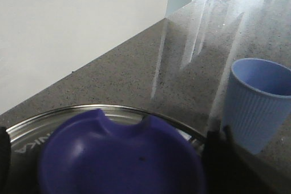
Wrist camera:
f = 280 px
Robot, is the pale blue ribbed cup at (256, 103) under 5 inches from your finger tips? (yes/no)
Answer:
No
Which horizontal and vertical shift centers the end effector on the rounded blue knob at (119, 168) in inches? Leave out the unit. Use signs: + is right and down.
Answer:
(+0.2, +0.1)
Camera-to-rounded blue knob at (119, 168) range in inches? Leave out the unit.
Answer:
4.4
